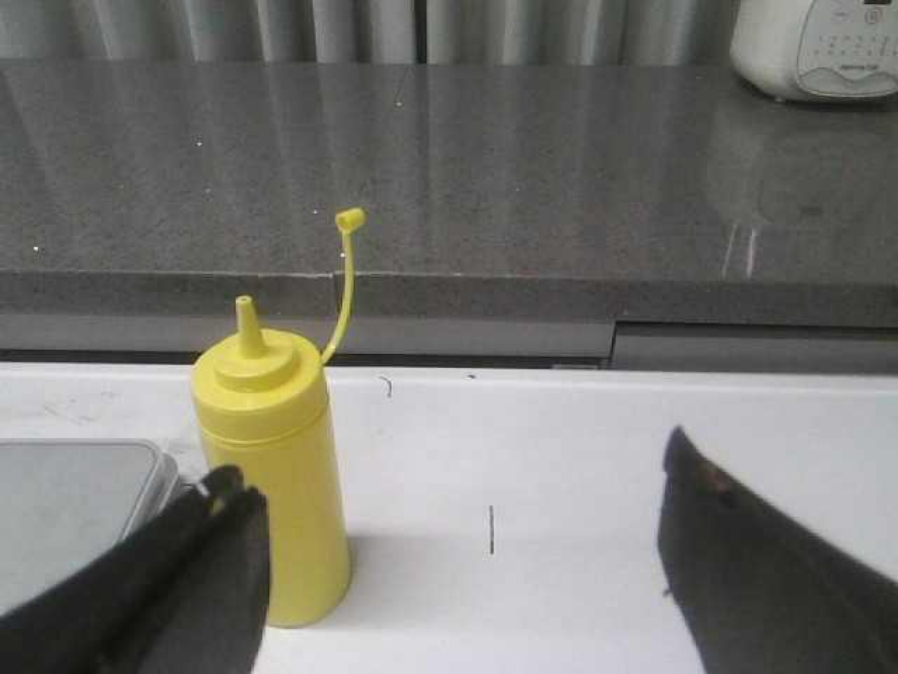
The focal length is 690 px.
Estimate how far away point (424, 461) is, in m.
0.50
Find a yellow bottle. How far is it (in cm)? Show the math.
Location: (260, 386)
Edge pixels: (196, 412), (330, 418)
Span in the image = √((330 − 196)² + (418 − 412)²) = 134 px
True span ≈ 6.0 cm
Depth = focal length × true span / span in the image = 690 × 6.0 / 134 = 30.9 cm
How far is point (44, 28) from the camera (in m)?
1.08
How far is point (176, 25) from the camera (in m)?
1.07
